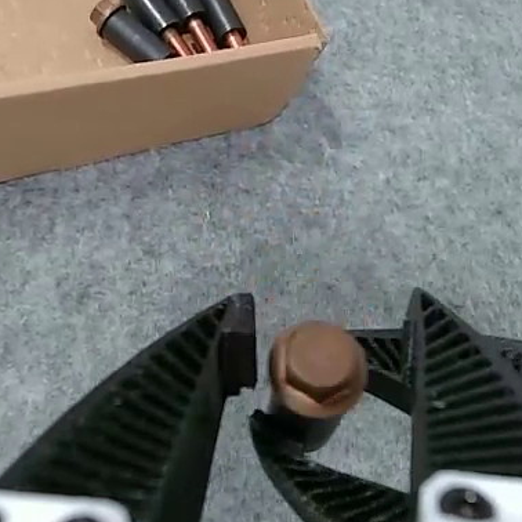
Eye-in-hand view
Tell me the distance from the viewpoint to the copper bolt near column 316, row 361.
I'd say 13.1 cm.
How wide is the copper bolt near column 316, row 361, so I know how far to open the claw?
Just about 2.0 cm.
